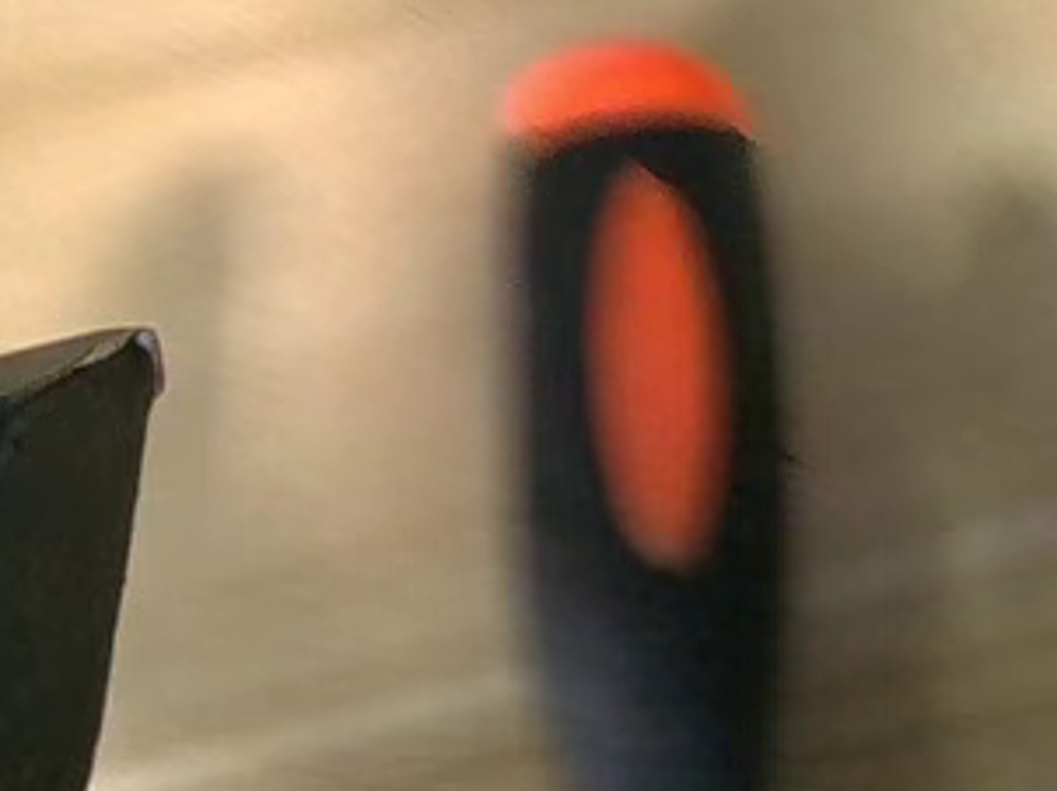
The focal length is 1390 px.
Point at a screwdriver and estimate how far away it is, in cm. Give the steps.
Location: (656, 463)
Edge pixels: (519, 549), (781, 539)
Size in the image = √((781 − 519)² + (549 − 539)²) = 262 px
True size ≈ 2.3 cm
Depth = focal length × true size / size in the image = 1390 × 2.3 / 262 = 12.2 cm
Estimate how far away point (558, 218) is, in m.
0.129
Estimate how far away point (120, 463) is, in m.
0.098
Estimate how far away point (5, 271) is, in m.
0.150
